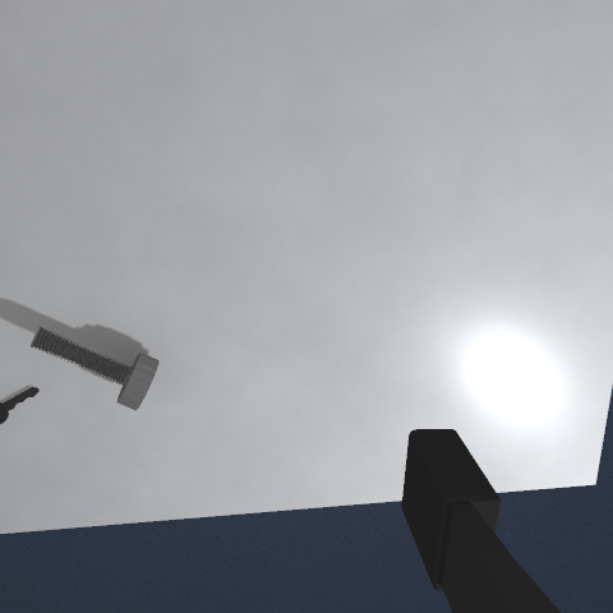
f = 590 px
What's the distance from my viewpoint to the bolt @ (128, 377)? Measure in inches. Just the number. 15.9
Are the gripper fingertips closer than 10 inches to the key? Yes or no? no
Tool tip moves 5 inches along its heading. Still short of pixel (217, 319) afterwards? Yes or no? yes
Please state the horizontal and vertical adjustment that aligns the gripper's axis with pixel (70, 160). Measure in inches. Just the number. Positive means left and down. [3.8, -1.3]
